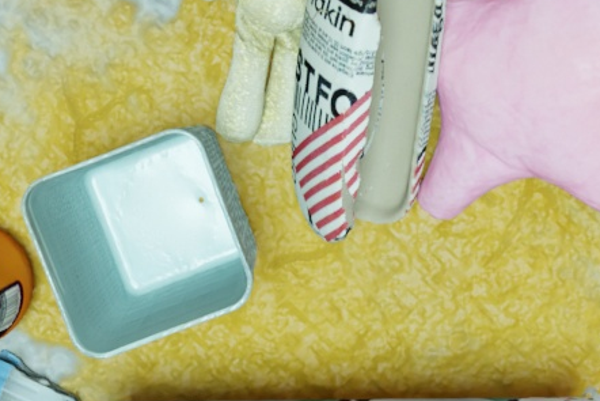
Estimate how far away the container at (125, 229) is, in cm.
63.1
